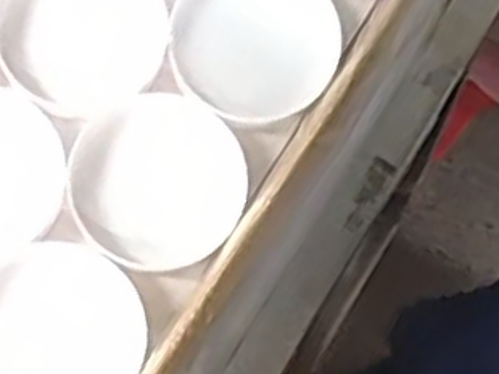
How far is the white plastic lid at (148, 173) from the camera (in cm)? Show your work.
Endpoints: (159, 93), (159, 275)
True size ≈ 7.9 cm
Size in pixels = 275 - 93 = 182 px
Focal length ≈ 1000 px
Depth = focal length * true size / size in pixels = 1000 * 7.9 / 182 = 43.4 cm
